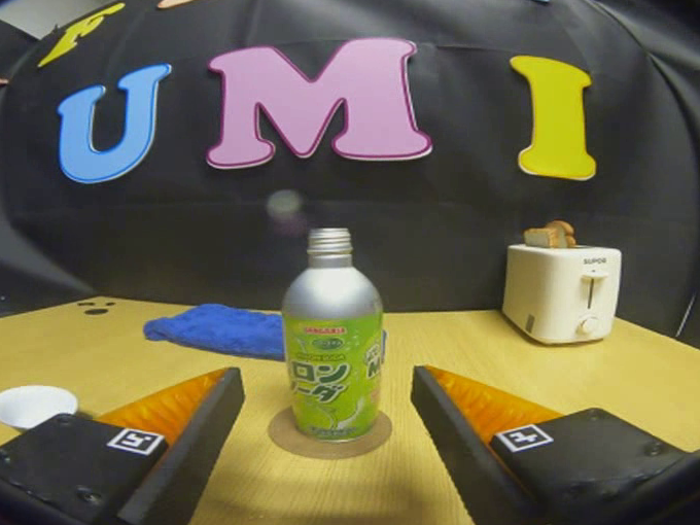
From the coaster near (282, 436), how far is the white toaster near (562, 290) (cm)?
35.8 centimeters
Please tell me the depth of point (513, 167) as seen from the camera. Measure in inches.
18.6 inches
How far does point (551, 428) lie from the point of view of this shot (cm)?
7.4 centimeters
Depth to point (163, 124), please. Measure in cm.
47.2 centimeters
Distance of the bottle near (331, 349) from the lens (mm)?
191 millimeters
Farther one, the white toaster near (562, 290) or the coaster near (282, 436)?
the white toaster
